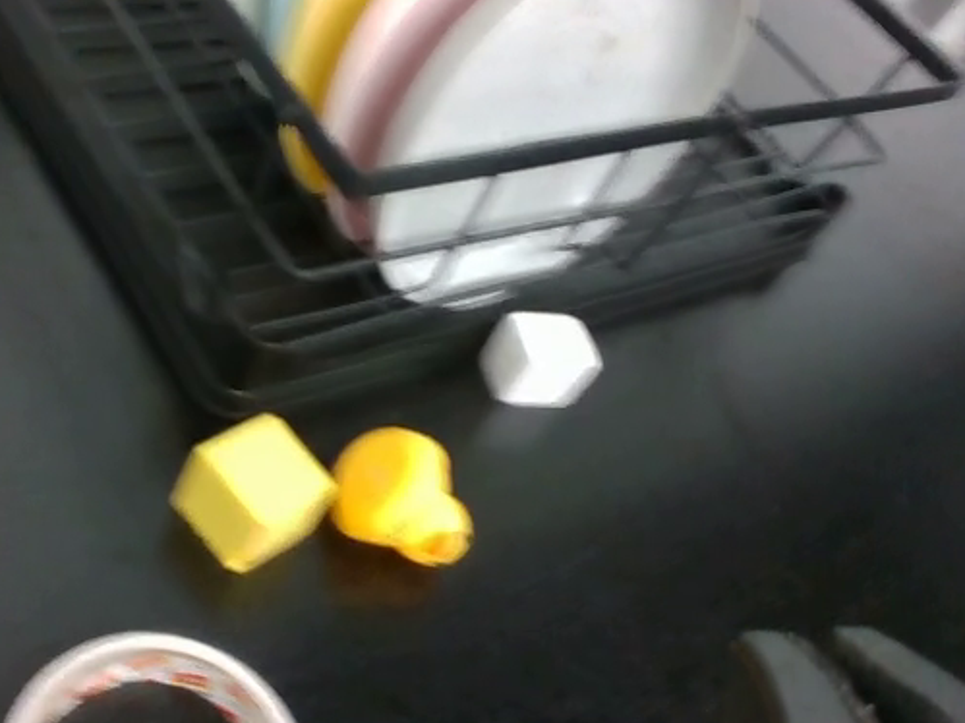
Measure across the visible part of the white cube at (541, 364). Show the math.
Actual span: about 4.2 cm
Opposite edges: (539, 405), (544, 314)
Apparent span = sqrt((544 - 539)^2 + (405 - 314)^2) = 91 px
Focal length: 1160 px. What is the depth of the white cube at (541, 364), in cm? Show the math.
Distance from the camera = focal length * actual span / apparent span = 1160 * 4.2 / 91 = 53.5 cm
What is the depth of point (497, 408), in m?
0.531
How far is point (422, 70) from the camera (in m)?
0.433
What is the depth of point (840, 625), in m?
0.522
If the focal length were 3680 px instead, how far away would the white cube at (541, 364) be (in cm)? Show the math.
Distance from the camera = focal length * actual span / apparent span = 3680 * 4.2 / 91 = 169.8 cm
